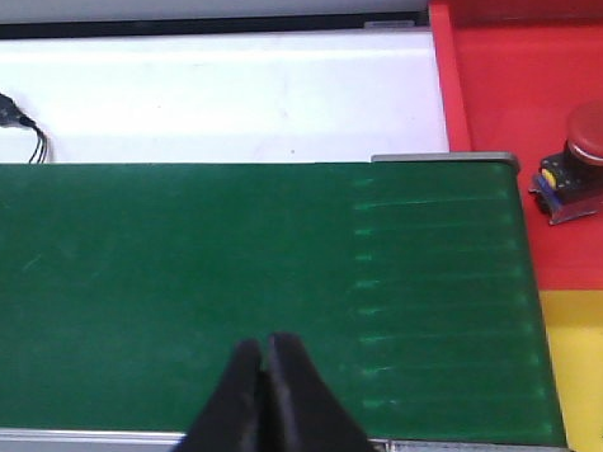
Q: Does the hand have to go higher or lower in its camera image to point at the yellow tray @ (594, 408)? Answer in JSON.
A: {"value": "down"}
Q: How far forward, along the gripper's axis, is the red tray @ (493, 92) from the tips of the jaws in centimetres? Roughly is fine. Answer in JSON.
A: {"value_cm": 34}
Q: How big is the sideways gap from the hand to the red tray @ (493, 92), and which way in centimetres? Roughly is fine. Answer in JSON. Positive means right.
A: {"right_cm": 16}
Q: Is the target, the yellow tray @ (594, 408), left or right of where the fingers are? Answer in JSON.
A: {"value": "right"}
